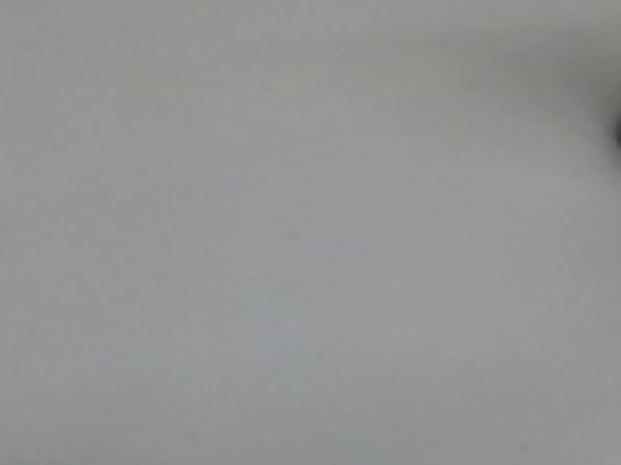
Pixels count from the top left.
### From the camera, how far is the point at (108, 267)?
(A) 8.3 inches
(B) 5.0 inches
A

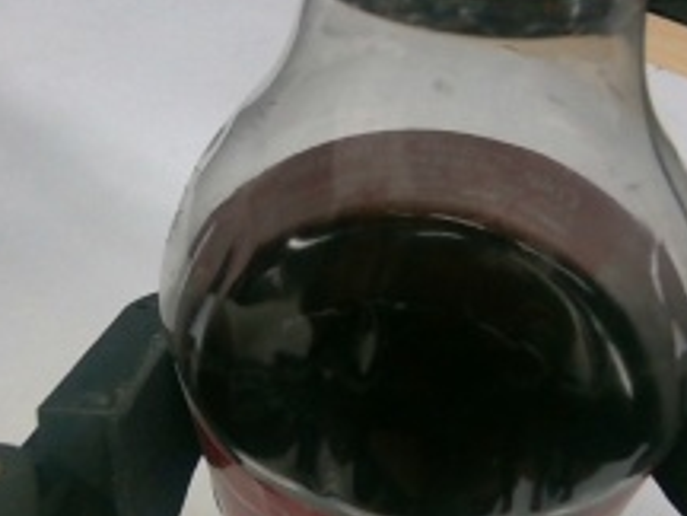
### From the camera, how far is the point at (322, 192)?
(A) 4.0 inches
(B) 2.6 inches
B

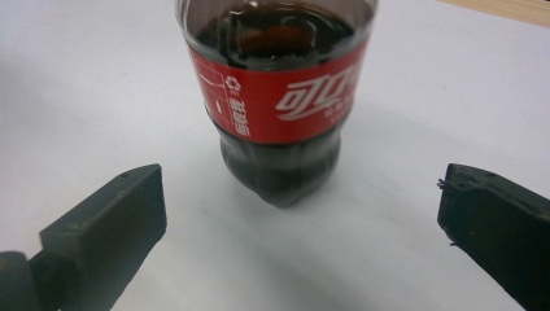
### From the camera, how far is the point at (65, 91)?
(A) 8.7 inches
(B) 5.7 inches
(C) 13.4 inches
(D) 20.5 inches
A

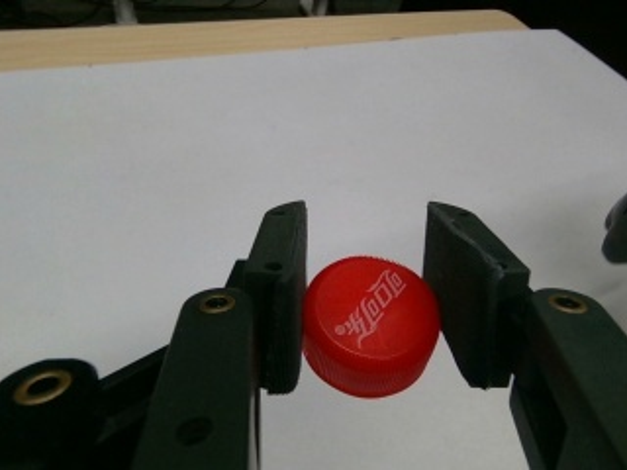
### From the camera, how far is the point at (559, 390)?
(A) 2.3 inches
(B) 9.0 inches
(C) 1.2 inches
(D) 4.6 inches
A

